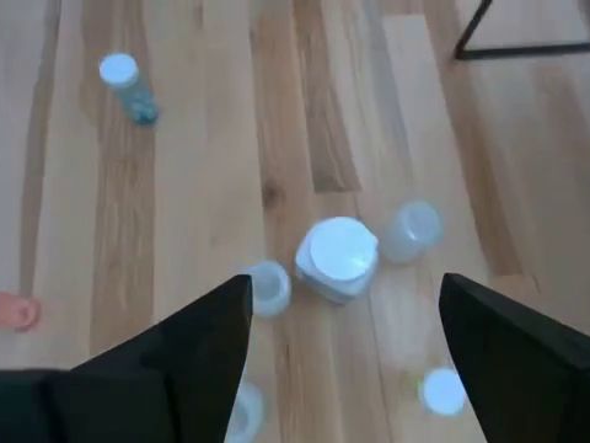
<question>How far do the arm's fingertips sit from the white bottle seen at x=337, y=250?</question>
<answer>It's 0.128m.</answer>
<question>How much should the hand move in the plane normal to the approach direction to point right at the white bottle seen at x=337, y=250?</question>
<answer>It's 0.005m to the right and 0.042m down.</answer>
